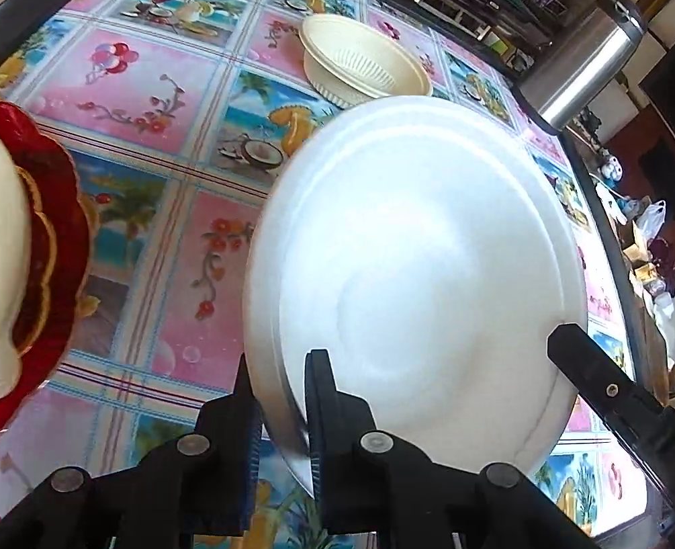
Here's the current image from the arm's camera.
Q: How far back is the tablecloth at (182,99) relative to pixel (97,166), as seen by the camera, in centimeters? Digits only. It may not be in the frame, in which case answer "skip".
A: 6.1
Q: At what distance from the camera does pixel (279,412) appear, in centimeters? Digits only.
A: 10.8
